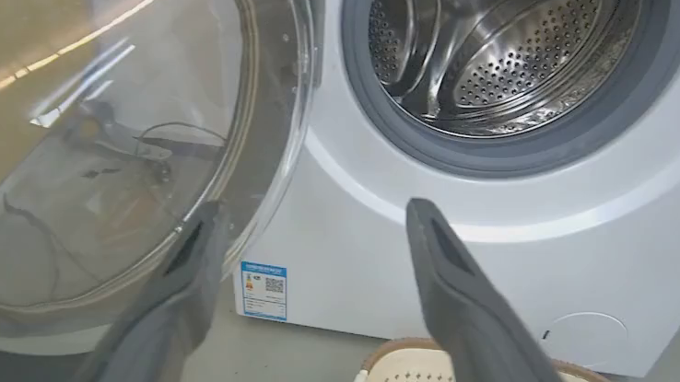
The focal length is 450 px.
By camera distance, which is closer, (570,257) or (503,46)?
(570,257)

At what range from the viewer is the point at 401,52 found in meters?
0.848

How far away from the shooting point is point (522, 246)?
561 millimetres

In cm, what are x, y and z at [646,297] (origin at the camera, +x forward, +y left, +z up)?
(57.7, -38.9, -13.6)

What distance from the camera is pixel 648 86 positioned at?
1.518 ft

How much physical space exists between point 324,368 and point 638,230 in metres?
0.453

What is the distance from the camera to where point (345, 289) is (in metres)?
0.646

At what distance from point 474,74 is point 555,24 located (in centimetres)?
15.6

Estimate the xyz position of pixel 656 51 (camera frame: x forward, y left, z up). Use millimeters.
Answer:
(446, -314, 139)

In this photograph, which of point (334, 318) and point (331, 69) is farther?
point (334, 318)

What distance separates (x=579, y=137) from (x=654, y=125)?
0.076 meters

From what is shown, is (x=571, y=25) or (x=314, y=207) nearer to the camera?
(x=314, y=207)

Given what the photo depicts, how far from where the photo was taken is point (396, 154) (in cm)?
54.3

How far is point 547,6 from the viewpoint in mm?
740

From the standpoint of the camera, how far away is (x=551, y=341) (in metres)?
0.640

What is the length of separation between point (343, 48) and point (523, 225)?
307 mm

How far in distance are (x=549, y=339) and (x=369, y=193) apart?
33.5 centimetres

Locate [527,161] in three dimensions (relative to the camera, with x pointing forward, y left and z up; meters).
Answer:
(0.525, -0.215, 0.034)

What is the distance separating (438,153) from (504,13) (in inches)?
15.35

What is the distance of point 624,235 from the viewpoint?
533 mm

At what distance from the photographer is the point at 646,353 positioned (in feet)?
2.062
